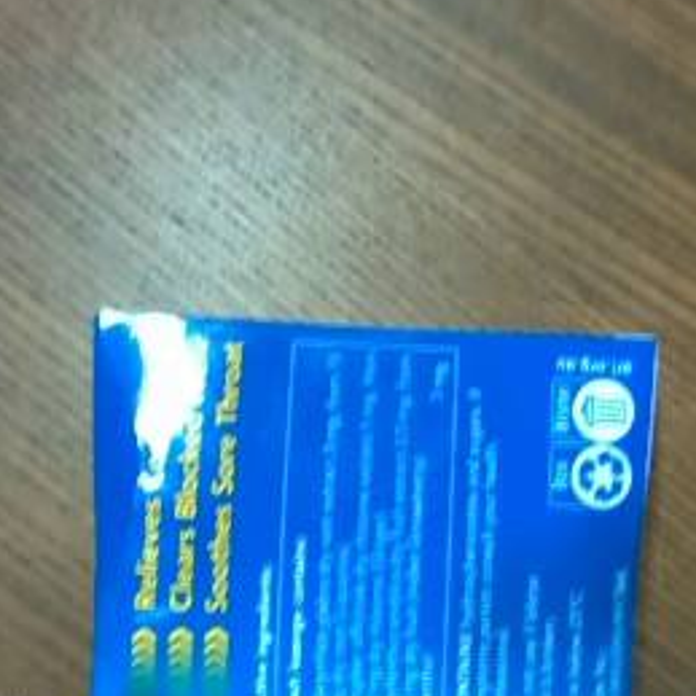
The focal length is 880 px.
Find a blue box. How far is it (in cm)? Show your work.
Pixel: (372, 485)
Edges: (98, 617), (632, 633)
Span in the image = sqrt((632 - 98)^2 + (633 - 617)^2) = 534 px
Real span ≈ 9.2 cm
Distance = focal length * real span / span in the image = 880 * 9.2 / 534 = 15.2 cm
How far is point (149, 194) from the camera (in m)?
0.156
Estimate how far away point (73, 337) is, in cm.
15.5
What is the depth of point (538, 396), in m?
0.151
